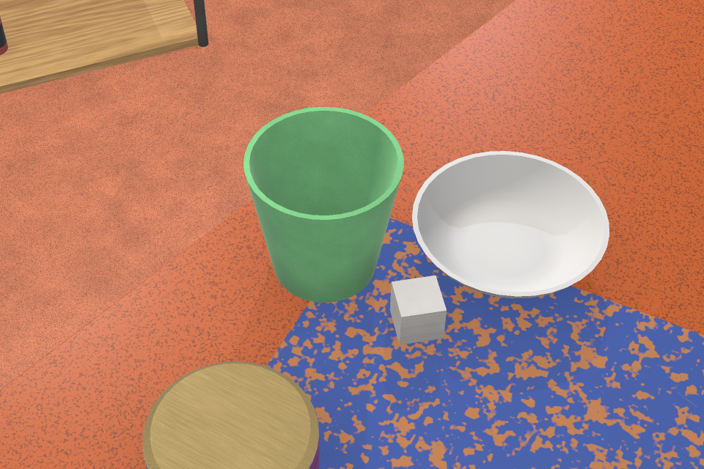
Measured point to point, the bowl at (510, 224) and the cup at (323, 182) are 11.5 cm apart.
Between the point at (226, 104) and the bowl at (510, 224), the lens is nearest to the bowl at (510, 224).
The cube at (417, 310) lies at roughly 63.6 cm from the camera.
